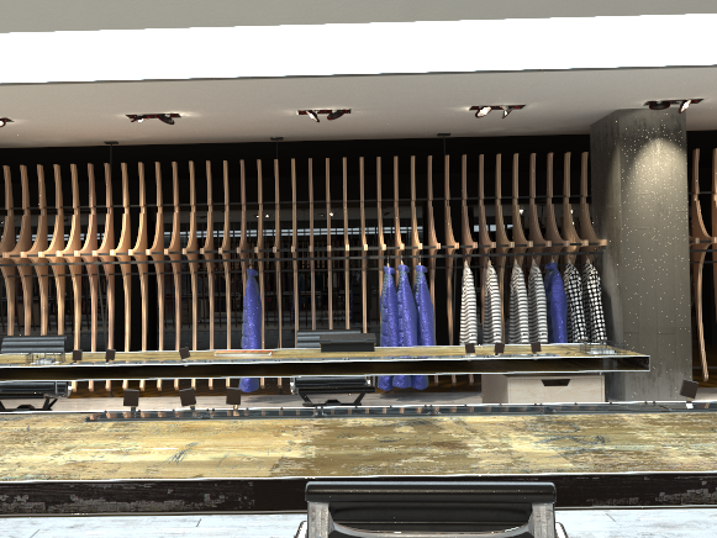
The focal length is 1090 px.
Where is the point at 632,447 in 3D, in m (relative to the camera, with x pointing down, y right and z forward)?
(0.51, 0.79, 3.22)

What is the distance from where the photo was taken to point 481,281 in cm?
1185

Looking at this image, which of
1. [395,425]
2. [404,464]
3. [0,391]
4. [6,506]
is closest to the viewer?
[6,506]

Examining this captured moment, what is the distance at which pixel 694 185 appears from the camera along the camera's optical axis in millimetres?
11868

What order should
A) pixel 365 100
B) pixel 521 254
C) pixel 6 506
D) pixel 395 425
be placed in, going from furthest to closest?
pixel 521 254, pixel 365 100, pixel 395 425, pixel 6 506

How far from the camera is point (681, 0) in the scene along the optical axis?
560 centimetres

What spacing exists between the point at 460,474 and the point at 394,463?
9.4 inches

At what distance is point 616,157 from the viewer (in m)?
10.6

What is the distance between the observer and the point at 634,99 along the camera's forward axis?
9.95 meters

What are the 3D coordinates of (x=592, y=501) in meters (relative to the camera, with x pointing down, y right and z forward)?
(0.58, 0.58, 2.77)

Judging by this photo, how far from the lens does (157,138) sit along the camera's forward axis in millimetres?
11777

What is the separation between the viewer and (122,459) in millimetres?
3096

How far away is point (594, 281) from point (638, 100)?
1841mm

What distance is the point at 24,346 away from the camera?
789 cm

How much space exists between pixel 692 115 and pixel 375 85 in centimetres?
392

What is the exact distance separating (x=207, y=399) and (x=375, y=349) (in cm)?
431

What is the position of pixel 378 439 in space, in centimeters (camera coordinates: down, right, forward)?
(53, 6, 342)

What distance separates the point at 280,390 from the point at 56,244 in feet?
9.37

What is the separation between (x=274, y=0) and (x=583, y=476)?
3.50 m

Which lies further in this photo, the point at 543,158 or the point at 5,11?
the point at 543,158

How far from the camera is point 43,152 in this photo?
13.8 meters

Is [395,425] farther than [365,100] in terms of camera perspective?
No

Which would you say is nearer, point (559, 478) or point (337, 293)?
point (559, 478)
